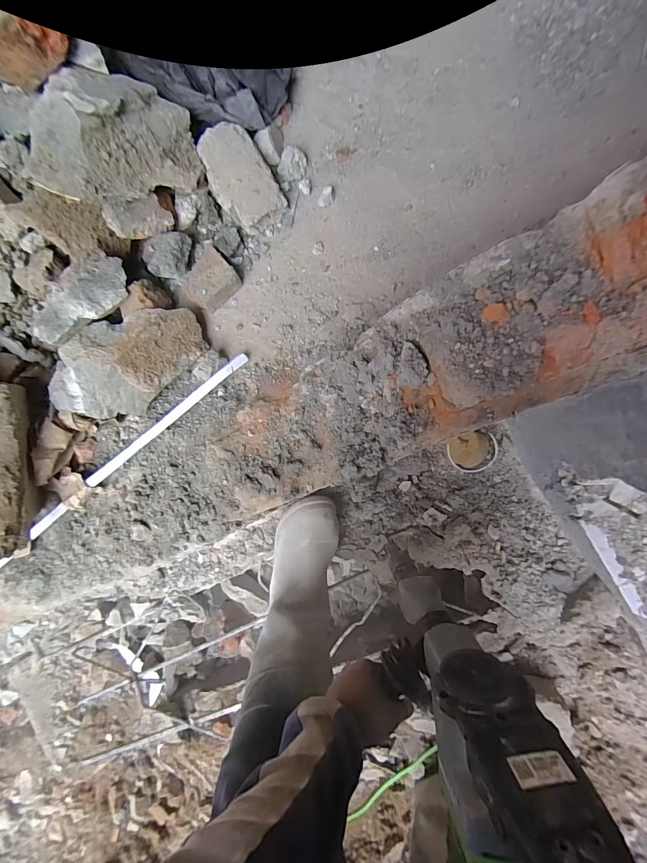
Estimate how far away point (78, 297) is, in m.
0.434
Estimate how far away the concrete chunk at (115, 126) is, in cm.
42.5
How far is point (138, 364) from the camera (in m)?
0.454
